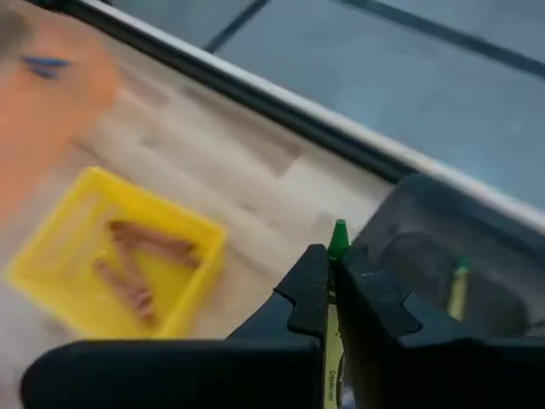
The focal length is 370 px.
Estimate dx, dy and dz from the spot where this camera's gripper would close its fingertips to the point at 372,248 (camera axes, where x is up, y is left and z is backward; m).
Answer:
(-0.019, -0.065, -0.199)

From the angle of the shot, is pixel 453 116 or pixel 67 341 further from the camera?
pixel 453 116

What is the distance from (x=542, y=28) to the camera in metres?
1.30

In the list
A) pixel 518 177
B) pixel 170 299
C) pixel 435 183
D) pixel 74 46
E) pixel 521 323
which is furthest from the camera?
pixel 518 177

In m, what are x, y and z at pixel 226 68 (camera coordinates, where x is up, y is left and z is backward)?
(0.151, 0.050, -0.416)

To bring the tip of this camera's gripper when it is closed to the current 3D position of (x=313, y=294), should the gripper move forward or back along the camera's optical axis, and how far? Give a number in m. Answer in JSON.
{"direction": "back", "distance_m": 0.035}

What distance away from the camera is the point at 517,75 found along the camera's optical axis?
1.23 metres

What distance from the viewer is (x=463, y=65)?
129.3 centimetres

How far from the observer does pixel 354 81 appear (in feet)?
4.50

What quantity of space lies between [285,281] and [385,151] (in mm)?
276

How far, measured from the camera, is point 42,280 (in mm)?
330

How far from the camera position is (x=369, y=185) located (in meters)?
0.34

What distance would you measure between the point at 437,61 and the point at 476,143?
0.37m

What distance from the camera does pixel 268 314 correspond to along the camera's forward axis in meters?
0.07

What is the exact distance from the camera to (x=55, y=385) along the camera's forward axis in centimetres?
3.6

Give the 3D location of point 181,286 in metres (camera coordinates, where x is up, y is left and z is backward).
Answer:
(-0.072, 0.079, -0.333)

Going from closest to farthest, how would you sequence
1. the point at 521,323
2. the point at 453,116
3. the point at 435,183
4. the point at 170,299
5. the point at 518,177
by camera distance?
the point at 521,323 < the point at 435,183 < the point at 170,299 < the point at 518,177 < the point at 453,116

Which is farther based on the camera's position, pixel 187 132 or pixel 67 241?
pixel 187 132

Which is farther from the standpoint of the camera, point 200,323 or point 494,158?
point 494,158

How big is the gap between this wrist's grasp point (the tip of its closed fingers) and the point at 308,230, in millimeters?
225

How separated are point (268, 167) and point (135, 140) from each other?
0.16 m

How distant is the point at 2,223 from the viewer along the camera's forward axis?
0.41 meters

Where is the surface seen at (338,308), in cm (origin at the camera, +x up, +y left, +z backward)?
(-2.7, -1.7, -9.5)

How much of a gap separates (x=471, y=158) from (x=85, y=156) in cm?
112.8

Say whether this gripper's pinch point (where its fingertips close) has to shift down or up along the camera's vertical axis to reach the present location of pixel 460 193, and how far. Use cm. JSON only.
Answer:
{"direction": "up", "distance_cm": 2.7}

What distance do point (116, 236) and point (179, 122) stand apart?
14.1cm

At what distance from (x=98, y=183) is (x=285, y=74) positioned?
1230mm
